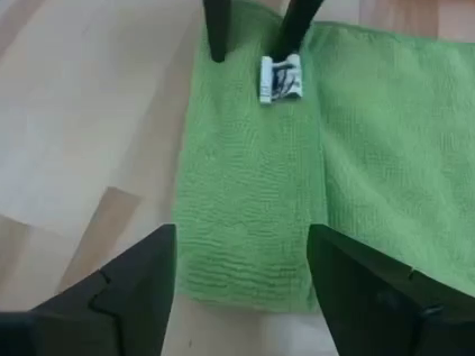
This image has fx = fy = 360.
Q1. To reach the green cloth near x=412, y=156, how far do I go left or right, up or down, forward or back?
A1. 8.6 cm right, 0.4 cm up and 6.6 cm forward.

